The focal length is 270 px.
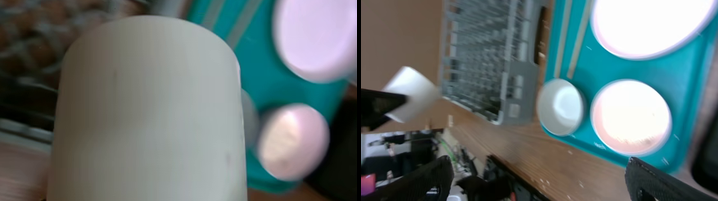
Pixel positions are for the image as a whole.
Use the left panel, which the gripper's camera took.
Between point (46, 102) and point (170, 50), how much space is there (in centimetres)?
29.7

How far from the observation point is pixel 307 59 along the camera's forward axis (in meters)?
0.457

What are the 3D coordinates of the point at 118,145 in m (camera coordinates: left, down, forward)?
(0.015, 0.011, 0.065)

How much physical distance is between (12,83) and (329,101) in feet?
1.642

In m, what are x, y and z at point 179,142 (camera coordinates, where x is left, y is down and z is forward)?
(0.000, 0.011, 0.068)

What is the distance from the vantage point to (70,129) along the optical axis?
7.3 centimetres

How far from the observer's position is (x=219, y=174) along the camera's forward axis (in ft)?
0.238

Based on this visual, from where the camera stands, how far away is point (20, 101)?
0.309m

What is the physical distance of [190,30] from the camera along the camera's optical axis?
0.262 feet

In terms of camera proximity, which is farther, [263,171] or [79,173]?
[263,171]

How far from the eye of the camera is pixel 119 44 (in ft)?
0.241

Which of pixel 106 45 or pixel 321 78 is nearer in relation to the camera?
pixel 106 45

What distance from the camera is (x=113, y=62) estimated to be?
0.236 feet

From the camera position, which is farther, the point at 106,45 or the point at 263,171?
the point at 263,171

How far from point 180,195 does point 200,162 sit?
0.034 feet

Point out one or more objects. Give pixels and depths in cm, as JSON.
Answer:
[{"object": "cup", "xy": [146, 135], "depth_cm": 6.6}]

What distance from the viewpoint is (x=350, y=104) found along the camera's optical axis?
19.73 inches
